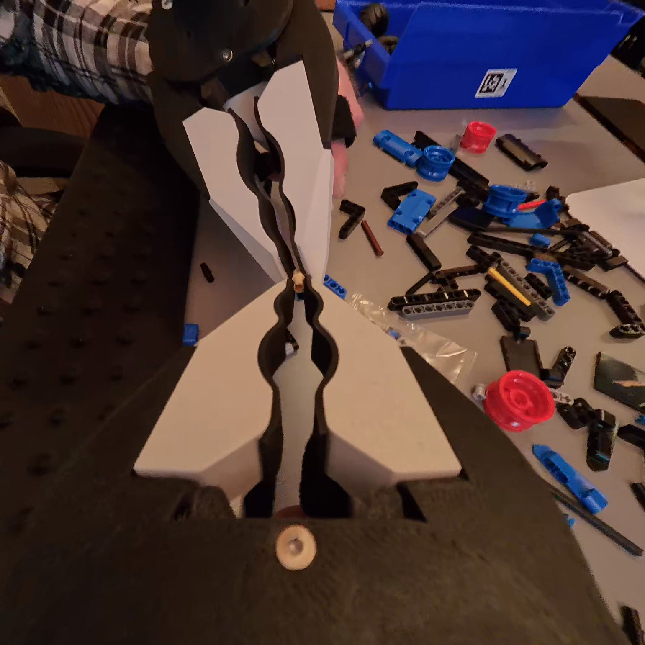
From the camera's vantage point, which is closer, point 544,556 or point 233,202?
point 544,556

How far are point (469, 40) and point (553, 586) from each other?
475 millimetres

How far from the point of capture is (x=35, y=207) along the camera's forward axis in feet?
0.842

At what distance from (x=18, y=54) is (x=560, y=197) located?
1.675ft

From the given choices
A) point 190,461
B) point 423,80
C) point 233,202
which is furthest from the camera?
point 423,80

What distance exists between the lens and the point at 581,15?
371mm

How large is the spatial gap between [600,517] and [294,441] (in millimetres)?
167

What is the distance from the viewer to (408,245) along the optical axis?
0.948ft

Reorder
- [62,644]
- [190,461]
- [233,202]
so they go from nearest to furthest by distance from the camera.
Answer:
[62,644]
[190,461]
[233,202]

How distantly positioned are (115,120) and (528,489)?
39.2 centimetres

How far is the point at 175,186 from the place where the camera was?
0.857ft

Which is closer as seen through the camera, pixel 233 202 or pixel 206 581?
pixel 206 581

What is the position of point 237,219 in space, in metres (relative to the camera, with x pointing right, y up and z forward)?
(-0.041, 0.048, 0.154)

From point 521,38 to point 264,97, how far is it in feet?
1.281

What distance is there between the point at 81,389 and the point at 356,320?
0.151 metres

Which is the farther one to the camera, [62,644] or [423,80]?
[423,80]

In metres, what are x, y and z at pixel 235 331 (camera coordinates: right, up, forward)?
(-0.027, -0.003, 0.098)

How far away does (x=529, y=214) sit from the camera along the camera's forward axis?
32.9 cm

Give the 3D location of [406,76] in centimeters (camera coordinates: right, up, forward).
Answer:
(9.1, 27.6, 38.1)

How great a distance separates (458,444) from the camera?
0.235ft

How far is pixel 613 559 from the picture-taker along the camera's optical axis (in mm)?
182

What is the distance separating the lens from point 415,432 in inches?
2.88

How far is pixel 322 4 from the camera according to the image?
0.584 m
